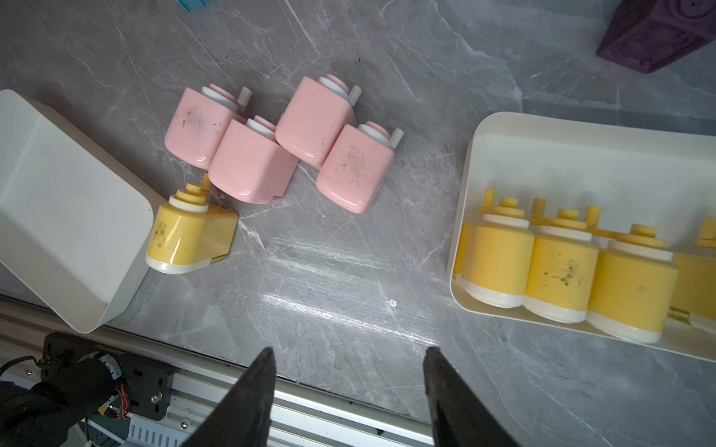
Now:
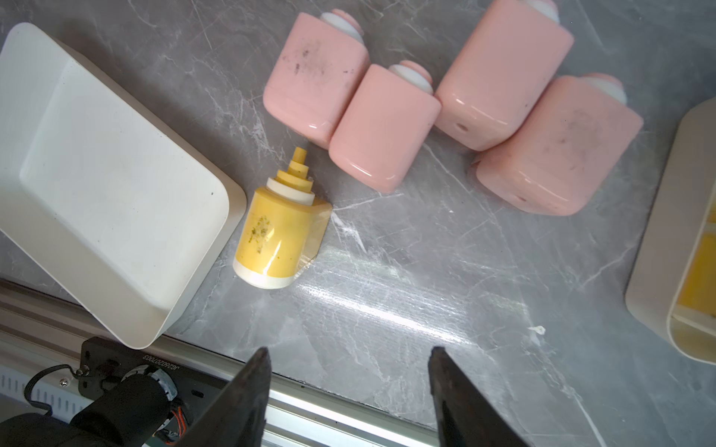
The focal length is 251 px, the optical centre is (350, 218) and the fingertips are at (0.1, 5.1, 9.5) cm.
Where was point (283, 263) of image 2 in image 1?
[181, 254]
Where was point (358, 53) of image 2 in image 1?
[223, 112]
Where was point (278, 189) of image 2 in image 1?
[175, 203]
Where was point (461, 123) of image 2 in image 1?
[295, 155]
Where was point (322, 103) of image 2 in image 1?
[200, 145]
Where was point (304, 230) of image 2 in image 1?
[198, 230]
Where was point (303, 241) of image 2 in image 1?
[197, 239]
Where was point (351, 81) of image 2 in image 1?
[220, 130]
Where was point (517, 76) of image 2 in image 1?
[316, 126]
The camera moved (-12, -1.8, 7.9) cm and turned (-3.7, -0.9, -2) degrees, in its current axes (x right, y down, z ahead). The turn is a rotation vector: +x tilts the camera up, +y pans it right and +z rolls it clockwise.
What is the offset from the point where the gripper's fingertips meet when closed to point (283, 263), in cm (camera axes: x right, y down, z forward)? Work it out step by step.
Same point in image 1: (181, 254)
Lens distortion: small
Without the rotation = (181, 254) rotated by (3.7, 0.9, 2) degrees = (187, 232)
Shift in x = 187 - 283 = -96 px
Pixels from centre = 187 - 350 = -163 px
Depth = (focal length × move right - pixels from centre × move ahead) / shift = (251 × (-12) - (-163) × 7.9) / (-96) = (-3012 - (-1287.7)) / (-96) = -1724.3 / (-96) = 18.0 cm
Right of the camera ≈ -4.8 cm
Down from the camera ≈ 3.0 cm
From the fingertips = (right, down, depth) - fingertips = (-4.8, 3.0, 18.0) - (0.1, 5.1, 9.5) = (-4.9, -2.1, 8.5) cm
Is that point where the fingertips would close? no
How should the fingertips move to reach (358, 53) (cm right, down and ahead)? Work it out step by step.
Same point in image 1: (223, 112)
Lens distortion: small
Without the rotation = (223, 112) rotated by (3.7, 0.9, 2) degrees = (228, 89)
Shift in x = 228 - 358 = -130 px
Pixels from centre = 228 - 350 = -122 px
Depth = (focal length × move right - pixels from centre × move ahead) / shift = (251 × (-12) - (-122) × 7.9) / (-130) = (-3012 - (-963.8)) / (-130) = -2048.2 / (-130) = 15.8 cm
Right of the camera ≈ 0.5 cm
Down from the camera ≈ -9.7 cm
From the fingertips = (right, down, depth) - fingertips = (0.5, -9.7, 15.8) - (0.1, 5.1, 9.5) = (0.4, -14.8, 6.3) cm
Is that point where the fingertips would close? no
